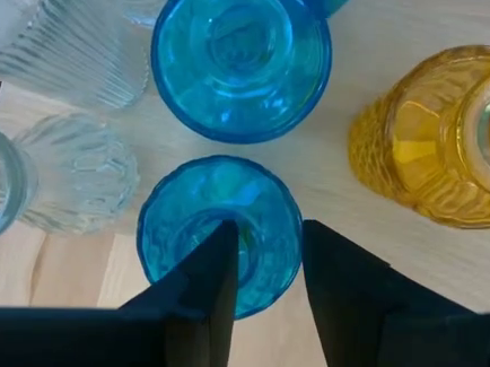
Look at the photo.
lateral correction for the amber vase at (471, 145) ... Right
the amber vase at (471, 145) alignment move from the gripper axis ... 68 millimeters right / 23 millimeters up
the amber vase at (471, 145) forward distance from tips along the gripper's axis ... 19 millimeters
